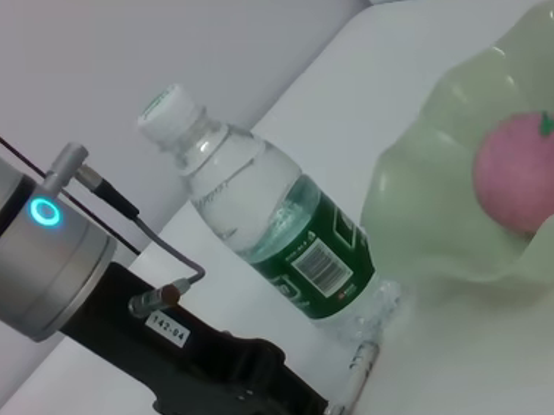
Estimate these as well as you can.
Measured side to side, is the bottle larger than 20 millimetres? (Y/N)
Y
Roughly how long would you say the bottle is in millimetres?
179
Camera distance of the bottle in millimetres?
467
